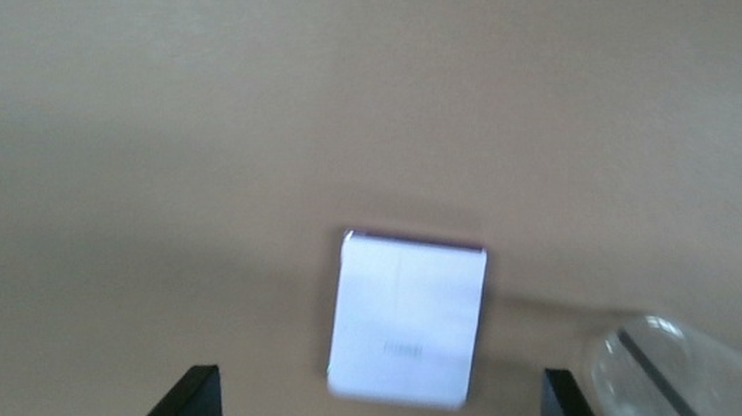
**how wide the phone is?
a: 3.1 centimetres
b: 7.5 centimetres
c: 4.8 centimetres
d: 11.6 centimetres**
b

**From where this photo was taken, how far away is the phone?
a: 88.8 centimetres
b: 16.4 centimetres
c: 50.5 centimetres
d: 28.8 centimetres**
d

